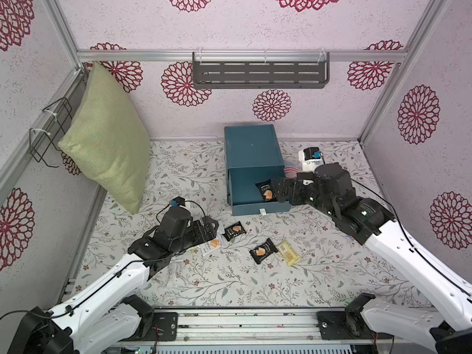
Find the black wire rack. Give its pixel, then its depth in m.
(45, 143), 0.770 m
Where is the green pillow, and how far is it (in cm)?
(115, 155), 85.8 cm
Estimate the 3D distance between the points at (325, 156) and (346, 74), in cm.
35.0
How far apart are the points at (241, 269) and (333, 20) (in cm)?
88.4
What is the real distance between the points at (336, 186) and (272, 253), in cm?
44.8
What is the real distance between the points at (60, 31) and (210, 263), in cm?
91.0
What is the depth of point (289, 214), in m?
0.99
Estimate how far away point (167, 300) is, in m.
0.81
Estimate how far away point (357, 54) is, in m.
0.95
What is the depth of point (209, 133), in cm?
126.6
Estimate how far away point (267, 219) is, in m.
0.99
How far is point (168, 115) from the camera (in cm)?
118.5
